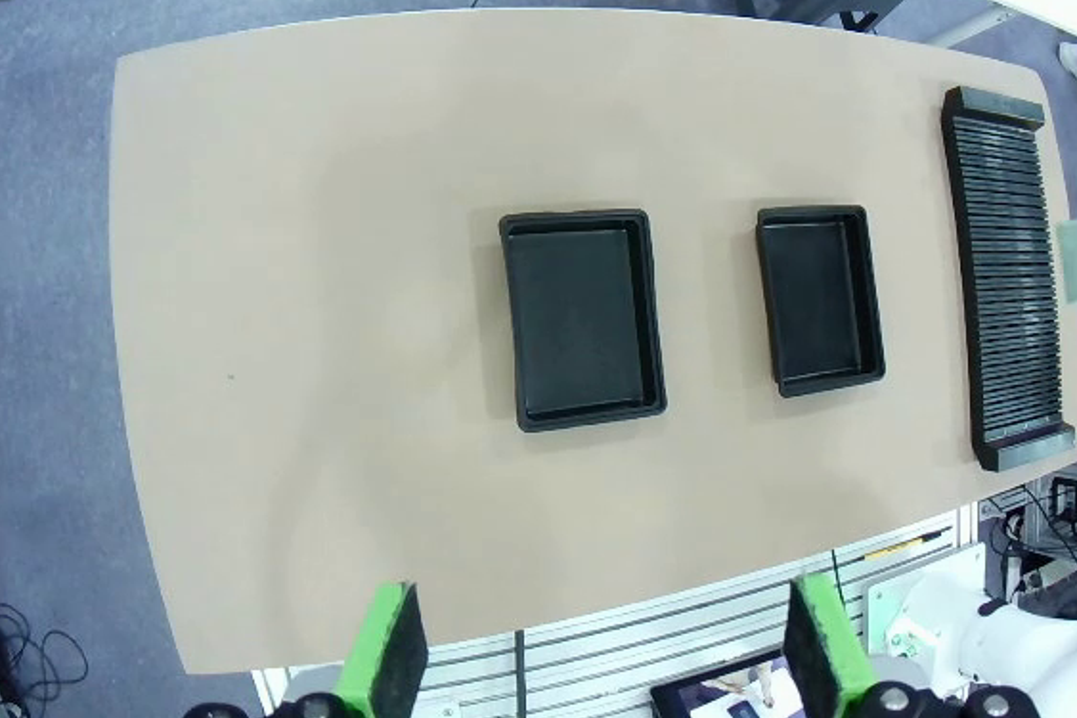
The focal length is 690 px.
Question: Can you tell me whether the long black ribbed rack at [1018, 426] or the black tray at [580, 278] is closer to the camera?
Answer: The black tray

Question: Would the black tray at [580, 278] go between two walls 9.4cm apart? Answer yes or no.
Answer: No

Question: Let me know the length of the black tray at [580, 278]. Round it.
Answer: 19cm

Question: Calculate the distance from the long black ribbed rack at [1018, 426] to the black tray at [580, 278]. Round it.
Answer: 60cm

